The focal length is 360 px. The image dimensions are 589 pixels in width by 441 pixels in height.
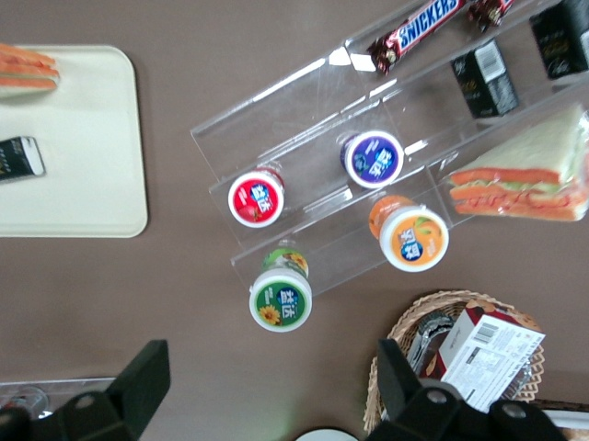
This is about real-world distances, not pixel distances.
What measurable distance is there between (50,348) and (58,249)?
0.584 ft

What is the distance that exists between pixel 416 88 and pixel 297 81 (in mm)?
163

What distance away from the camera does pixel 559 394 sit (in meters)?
0.587

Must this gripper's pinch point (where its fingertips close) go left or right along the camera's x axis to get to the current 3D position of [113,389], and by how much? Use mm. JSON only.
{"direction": "left", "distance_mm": 46}

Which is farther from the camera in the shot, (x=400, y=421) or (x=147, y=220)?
(x=147, y=220)

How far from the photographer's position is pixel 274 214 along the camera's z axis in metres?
0.355

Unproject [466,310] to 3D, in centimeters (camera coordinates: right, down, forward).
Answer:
(21.8, 11.6, 45.9)

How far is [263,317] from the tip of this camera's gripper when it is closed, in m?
0.162

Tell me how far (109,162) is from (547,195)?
20.89 inches

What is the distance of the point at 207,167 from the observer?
1.688ft

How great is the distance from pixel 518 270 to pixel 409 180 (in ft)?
0.989

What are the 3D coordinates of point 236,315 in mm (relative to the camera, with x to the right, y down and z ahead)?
(-100, 151, 566)

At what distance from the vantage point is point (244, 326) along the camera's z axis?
56.9 cm

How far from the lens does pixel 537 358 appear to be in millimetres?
505

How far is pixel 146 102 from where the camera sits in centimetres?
49.6

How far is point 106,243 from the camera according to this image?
21.35 inches

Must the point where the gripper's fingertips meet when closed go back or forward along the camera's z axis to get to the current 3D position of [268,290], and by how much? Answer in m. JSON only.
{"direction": "forward", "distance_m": 0.152}

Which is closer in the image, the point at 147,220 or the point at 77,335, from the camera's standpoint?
the point at 147,220

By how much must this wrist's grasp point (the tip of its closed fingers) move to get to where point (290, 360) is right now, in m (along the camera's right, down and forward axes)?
(-0.004, 0.177, 0.427)

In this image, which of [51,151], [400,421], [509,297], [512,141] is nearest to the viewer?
[400,421]

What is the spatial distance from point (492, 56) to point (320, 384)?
1.717ft

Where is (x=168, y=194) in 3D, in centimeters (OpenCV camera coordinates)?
(-19.2, -4.0, 52.4)

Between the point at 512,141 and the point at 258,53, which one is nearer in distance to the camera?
the point at 512,141

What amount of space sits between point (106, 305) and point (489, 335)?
21.99 inches

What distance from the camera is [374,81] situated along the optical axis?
1.585ft

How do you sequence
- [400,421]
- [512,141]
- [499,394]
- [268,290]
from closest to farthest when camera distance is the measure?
[400,421] < [268,290] < [512,141] < [499,394]

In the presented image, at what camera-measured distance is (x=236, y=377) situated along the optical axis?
0.591 meters
